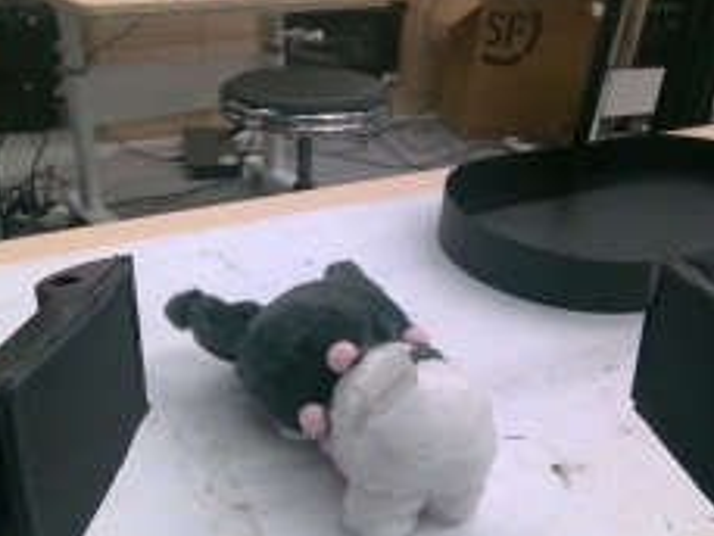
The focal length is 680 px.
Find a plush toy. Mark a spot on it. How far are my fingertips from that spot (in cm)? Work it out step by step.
Where the fingertips would meet: at (388, 334), depth ≈ 11.4 cm
Plush toy: at (357, 384), depth ≈ 20.6 cm
Forward = object depth − fingertip depth = 20.6 − 11.4 = 9.2 cm
Right of the fingertips ≈ -0.2 cm
Down from the fingertips ≈ 2.1 cm
Total distance = √(forward² + right² + down²) = √(9.2² + (-0.2)² + 2.1²) = 9.4 cm
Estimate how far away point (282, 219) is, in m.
0.43
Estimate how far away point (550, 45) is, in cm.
266.3
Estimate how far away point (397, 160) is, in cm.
247.6
